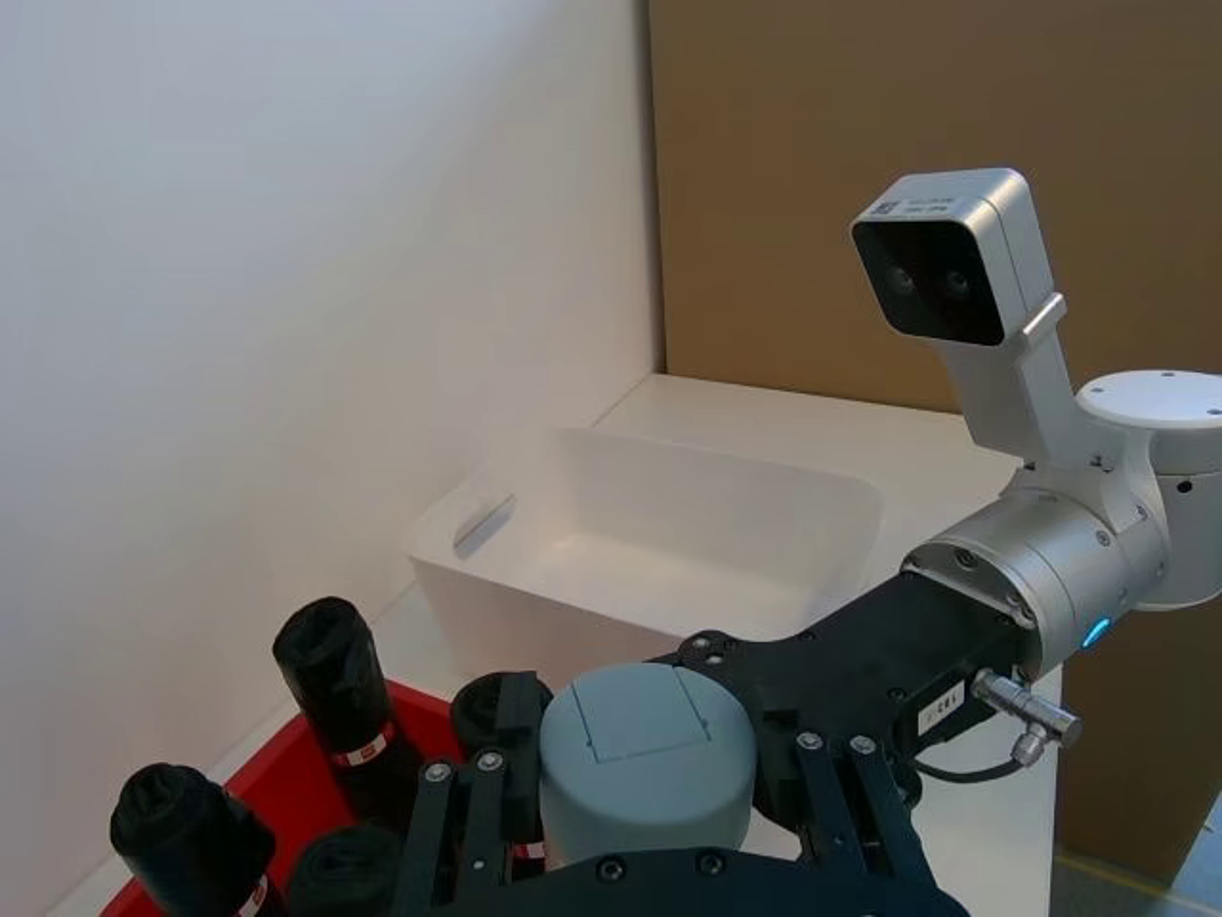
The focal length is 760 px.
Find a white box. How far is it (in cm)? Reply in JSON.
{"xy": [592, 549], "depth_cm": 66.8}
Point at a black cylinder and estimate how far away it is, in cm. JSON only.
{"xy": [193, 845], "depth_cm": 29.7}
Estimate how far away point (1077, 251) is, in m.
0.724
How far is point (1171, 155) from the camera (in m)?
0.657
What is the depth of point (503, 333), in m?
0.720
